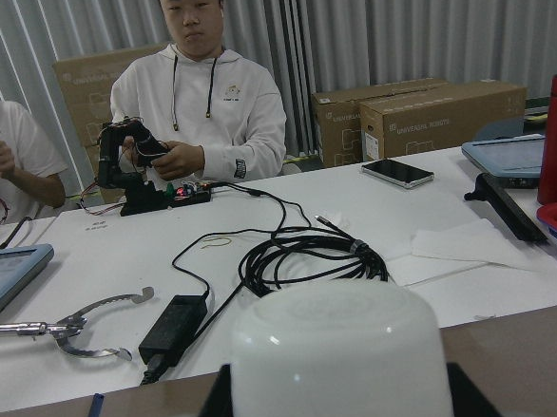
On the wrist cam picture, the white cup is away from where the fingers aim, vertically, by 2.8 centimetres up.
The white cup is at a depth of 10.3 centimetres.
